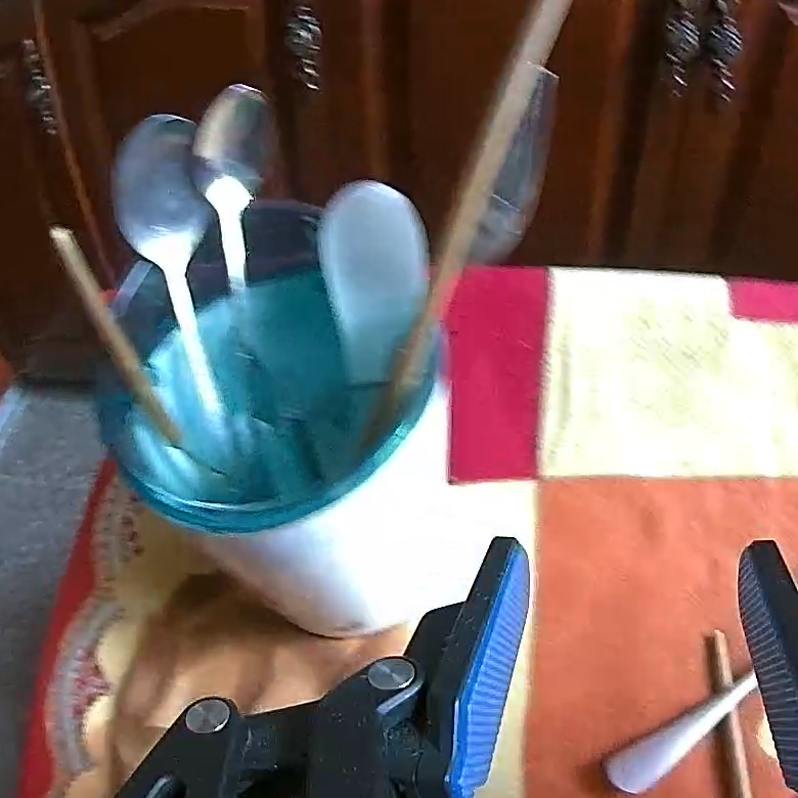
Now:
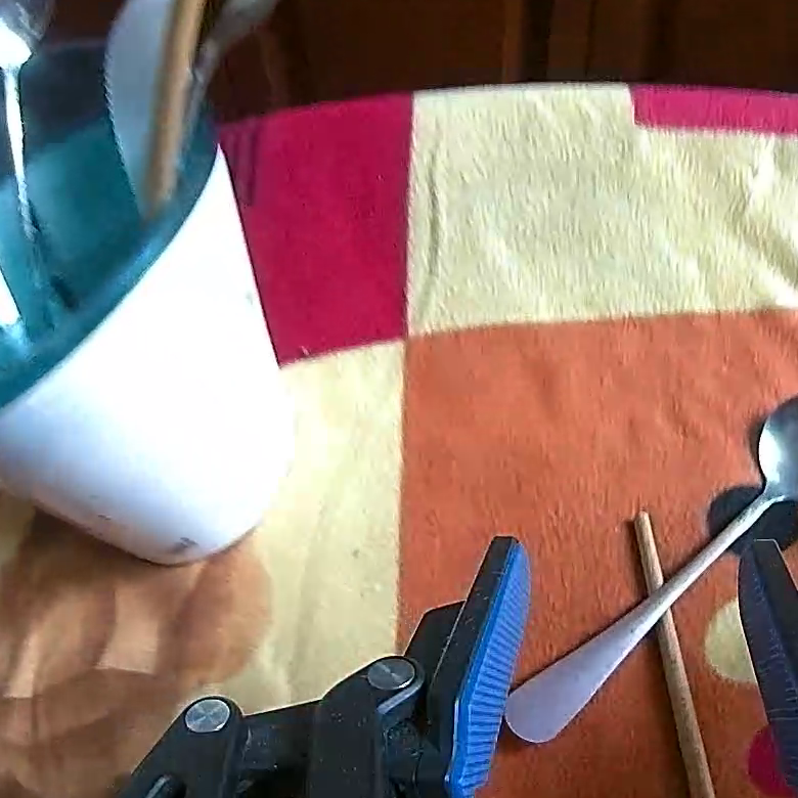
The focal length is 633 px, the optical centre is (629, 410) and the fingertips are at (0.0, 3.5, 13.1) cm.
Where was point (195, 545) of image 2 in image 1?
[359, 626]
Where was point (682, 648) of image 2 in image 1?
[742, 733]
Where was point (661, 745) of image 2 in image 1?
out of view
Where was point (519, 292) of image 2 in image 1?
[630, 450]
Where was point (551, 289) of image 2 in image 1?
[656, 449]
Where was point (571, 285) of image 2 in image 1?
[671, 448]
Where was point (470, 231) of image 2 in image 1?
[593, 395]
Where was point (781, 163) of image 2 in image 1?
out of view
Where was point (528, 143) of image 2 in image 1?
[643, 324]
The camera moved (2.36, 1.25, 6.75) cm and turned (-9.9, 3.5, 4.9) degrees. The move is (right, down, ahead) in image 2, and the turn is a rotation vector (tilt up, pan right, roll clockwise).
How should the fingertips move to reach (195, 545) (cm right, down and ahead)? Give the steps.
Match in image 1: (359, 626)
Lens distortion: too large to triangulate
Depth by eye ~ 16.6 cm
Right of the camera ~ -14.0 cm
Down from the camera ~ 4.4 cm
Offset = (right, down, depth) - fingertips = (-14.0, 4.4, 16.6) - (0.0, 3.5, 13.1) = (-14.0, 0.9, 3.5) cm
Between the fingers? no
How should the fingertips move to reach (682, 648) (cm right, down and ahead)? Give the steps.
Match in image 1: (742, 733)
Lens distortion: too large to triangulate
Depth by eye ~ 18.5 cm
Right of the camera ~ 1.6 cm
Down from the camera ~ 7.3 cm
Offset = (right, down, depth) - fingertips = (1.6, 7.3, 18.5) - (0.0, 3.5, 13.1) = (1.6, 3.8, 5.4) cm
Between the fingers? no
